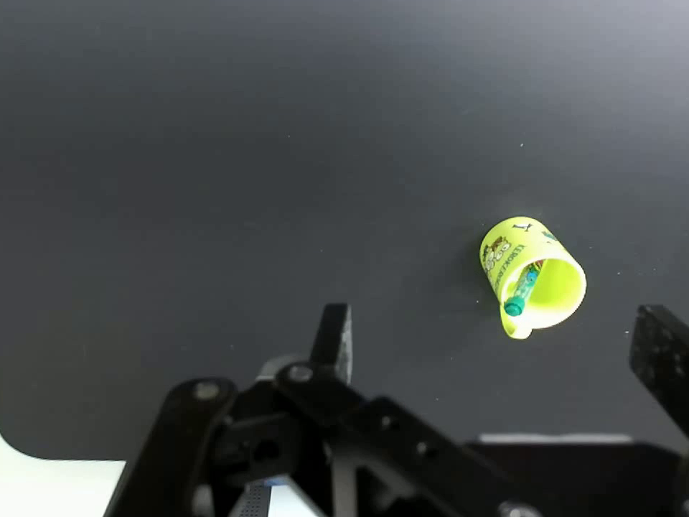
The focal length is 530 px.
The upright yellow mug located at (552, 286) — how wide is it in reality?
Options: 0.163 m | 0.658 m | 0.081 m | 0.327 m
0.081 m
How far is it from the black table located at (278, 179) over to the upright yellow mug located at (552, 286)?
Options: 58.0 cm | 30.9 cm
30.9 cm
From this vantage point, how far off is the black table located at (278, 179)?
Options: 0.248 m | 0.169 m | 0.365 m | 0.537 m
0.537 m
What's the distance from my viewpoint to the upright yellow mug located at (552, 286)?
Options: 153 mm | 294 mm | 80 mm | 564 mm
564 mm
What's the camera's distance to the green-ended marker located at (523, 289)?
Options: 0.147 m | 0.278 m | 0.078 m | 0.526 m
0.526 m
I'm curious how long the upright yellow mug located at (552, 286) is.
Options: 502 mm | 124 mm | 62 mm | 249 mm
124 mm
